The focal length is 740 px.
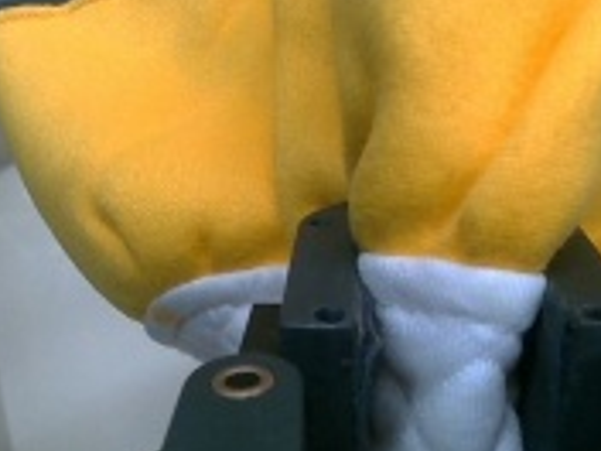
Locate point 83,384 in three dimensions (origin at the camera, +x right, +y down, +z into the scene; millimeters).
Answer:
(-86, 63, 303)

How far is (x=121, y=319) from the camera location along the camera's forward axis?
1.039ft

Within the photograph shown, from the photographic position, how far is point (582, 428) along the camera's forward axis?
0.244ft

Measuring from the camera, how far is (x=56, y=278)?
327 mm

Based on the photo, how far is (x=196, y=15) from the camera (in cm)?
14.1

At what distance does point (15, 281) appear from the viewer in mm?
327

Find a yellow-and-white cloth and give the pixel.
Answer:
(520, 70)

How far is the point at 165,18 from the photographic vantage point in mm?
144

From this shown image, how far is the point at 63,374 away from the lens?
30.6 cm

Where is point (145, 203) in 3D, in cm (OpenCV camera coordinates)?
(-2.2, -0.3, 10.7)

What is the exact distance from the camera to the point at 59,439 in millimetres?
293
